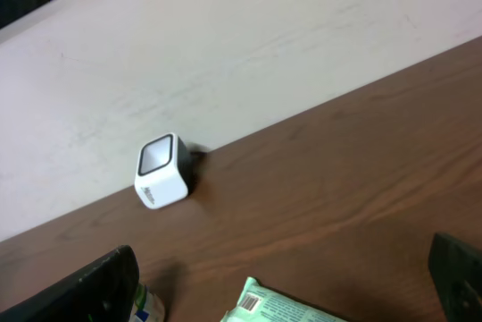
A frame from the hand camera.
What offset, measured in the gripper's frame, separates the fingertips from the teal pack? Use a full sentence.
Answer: Along the gripper's own axes, the teal pack is offset from the fingertips by 11 millimetres left, 148 millimetres down and 102 millimetres forward.
